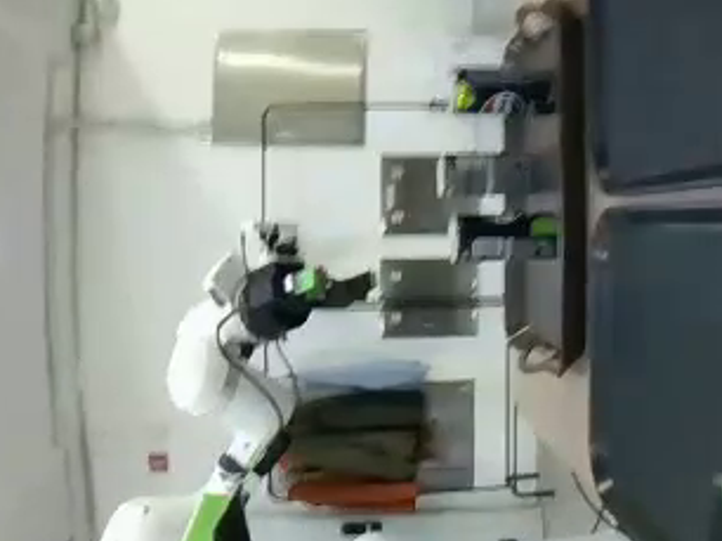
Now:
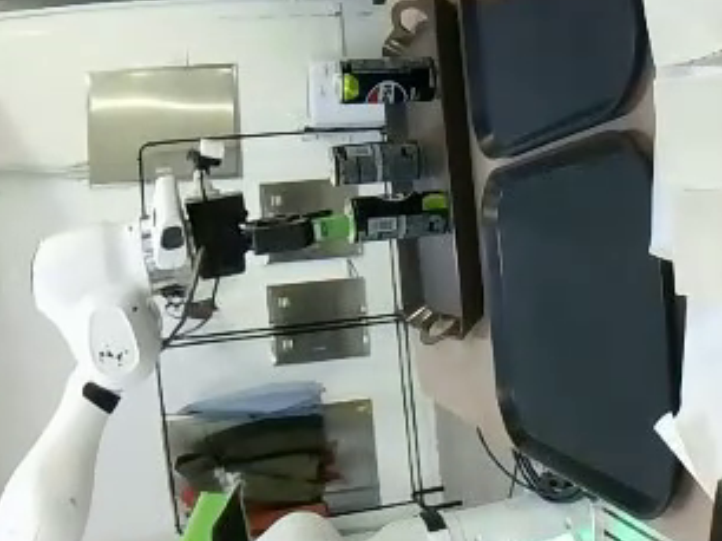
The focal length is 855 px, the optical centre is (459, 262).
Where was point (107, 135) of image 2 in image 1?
[232, 94]
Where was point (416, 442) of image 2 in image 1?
[515, 429]
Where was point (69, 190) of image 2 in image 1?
[190, 147]
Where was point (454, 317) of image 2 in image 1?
[555, 348]
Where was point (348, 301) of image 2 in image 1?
[460, 280]
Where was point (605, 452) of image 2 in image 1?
[689, 530]
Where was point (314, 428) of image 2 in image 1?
[415, 405]
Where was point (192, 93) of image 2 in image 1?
[320, 57]
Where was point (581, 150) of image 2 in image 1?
[703, 210]
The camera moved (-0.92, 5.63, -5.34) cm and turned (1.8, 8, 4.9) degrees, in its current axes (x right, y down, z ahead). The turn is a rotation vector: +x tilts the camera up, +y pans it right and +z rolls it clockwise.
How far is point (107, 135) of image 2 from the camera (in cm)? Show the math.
Same point in image 1: (232, 94)
Lens distortion: too large to triangulate
Depth by eye ~ 427.0 cm
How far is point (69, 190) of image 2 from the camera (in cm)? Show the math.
Same point in image 1: (190, 147)
Lens distortion: too large to triangulate
Depth by eye ~ 421.6 cm
